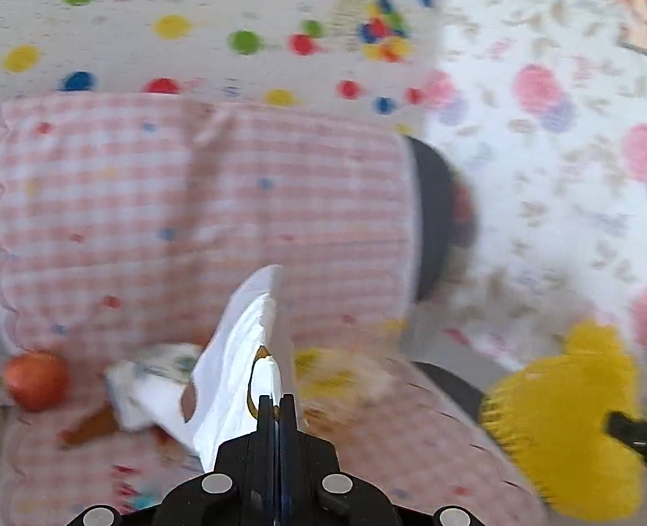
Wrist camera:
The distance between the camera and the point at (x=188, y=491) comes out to 64 millimeters.
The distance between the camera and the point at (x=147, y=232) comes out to 369 millimeters.
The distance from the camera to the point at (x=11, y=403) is 311 millimeters.
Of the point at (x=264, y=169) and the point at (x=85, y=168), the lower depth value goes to the point at (x=85, y=168).
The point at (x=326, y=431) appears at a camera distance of 412 millimeters.
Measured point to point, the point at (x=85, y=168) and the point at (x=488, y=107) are 742 millimeters apart.
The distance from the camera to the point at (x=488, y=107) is 705 millimeters.
